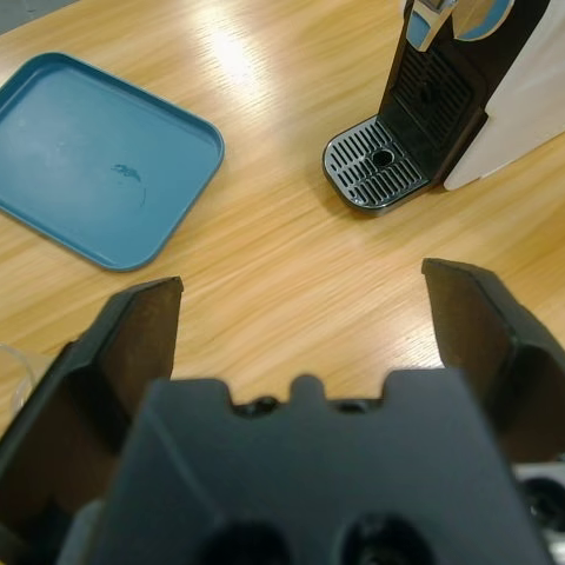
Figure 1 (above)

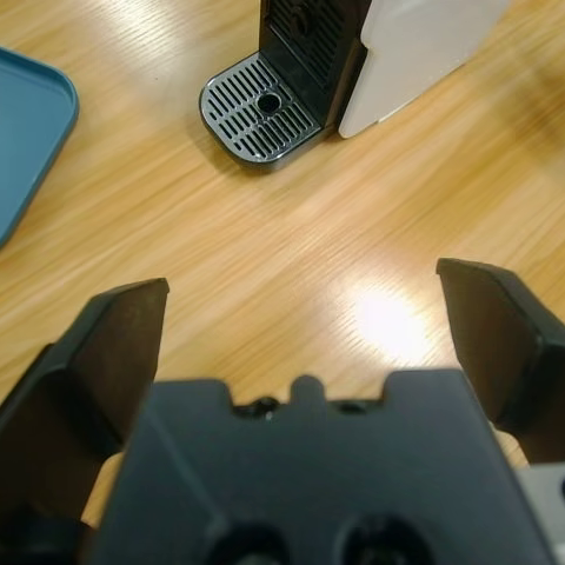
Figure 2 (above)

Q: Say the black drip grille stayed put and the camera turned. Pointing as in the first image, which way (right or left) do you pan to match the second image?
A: Right.
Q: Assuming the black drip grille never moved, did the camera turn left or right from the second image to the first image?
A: Left.
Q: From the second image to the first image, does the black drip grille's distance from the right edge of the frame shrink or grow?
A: Shrink.
